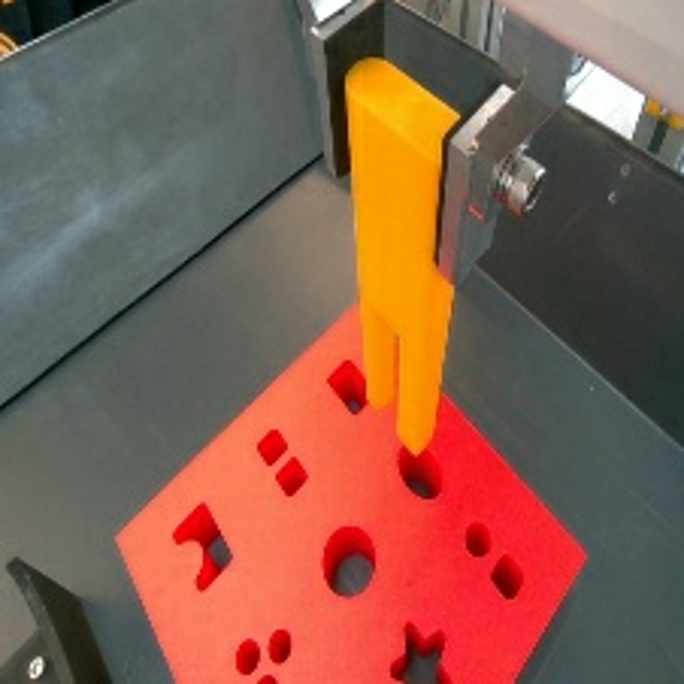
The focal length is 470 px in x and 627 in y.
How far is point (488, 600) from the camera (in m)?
0.295
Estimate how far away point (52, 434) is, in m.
0.415
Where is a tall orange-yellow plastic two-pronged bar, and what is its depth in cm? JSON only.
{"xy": [401, 128], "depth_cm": 12.1}
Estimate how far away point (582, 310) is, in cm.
41.4
